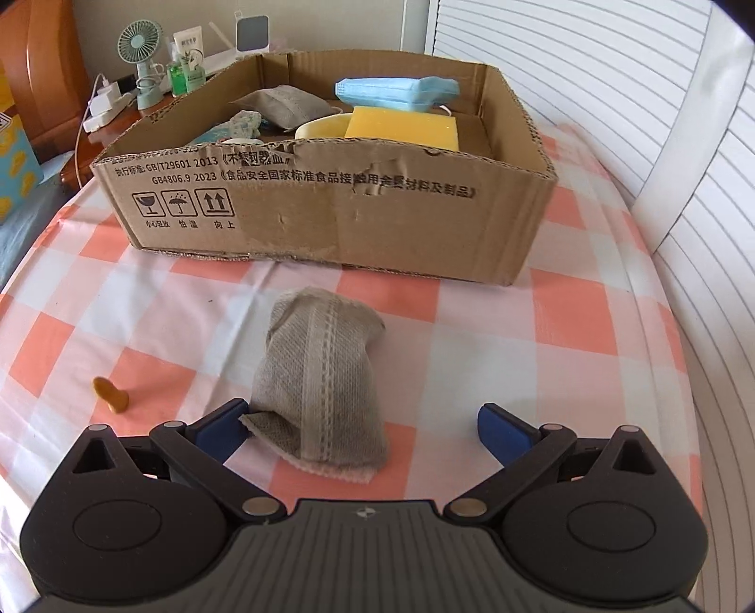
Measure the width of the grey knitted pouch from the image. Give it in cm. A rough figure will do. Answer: 5
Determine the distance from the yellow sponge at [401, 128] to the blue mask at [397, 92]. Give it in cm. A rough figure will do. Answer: 5
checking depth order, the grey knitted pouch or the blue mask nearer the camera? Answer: grey knitted pouch
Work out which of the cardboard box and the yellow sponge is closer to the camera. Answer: cardboard box
